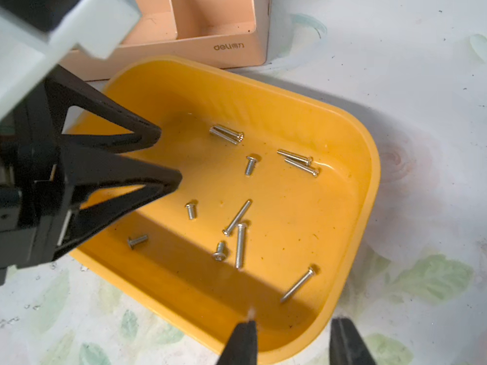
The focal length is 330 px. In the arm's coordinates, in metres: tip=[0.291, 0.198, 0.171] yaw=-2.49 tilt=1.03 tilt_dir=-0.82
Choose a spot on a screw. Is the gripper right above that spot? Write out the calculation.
Screw: at (311, 271)
Where the gripper would land: (315, 348)
Error right in the image ≈ -0.006 m
Error up in the image ≈ 0.050 m
Image right, in the arm's axes = (cos(yaw), sin(yaw)) = (cos(-2.49), sin(-2.49)) = (-0.795, -0.606)
Image up, in the arm's axes = (-sin(yaw), cos(yaw)) = (0.606, -0.795)
Move = error right × image right + error up × image up = -0.006 × (-0.795, -0.606) + 0.050 × (0.606, -0.795) = (0.035, -0.036) m
Target = tip + move = (0.291, 0.198) + (0.035, -0.036) = (0.326, 0.162) m
Length of the move = √(0.035² + (-0.036)²) = 0.050 m
Lined up (within 0.02 m)? 0.050 ≥ 0.02, so no
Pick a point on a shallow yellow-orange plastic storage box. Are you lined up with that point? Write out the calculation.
Shallow yellow-orange plastic storage box: at (307, 216)
Where the gripper would land: (315, 348)
Error right in the image ≈ -0.007 m
Error up in the image ≈ 0.092 m
Image right, in the arm's axes = (cos(yaw), sin(yaw)) = (cos(-2.49), sin(-2.49)) = (-0.795, -0.606)
Image up, in the arm's axes = (-sin(yaw), cos(yaw)) = (0.606, -0.795)
Move = error right × image right + error up × image up = -0.007 × (-0.795, -0.606) + 0.092 × (0.606, -0.795) = (0.061, -0.069) m
Target = tip + move = (0.291, 0.198) + (0.061, -0.069) = (0.352, 0.129) m
Length of the move = √(0.061² + (-0.069)²) = 0.092 m
Lined up (within 0.02 m)? 0.092 ≥ 0.02, so no
